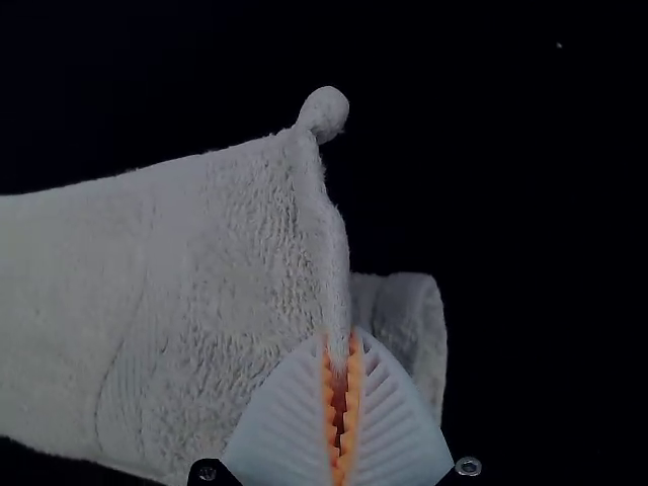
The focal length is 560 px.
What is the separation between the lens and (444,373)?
16.9cm
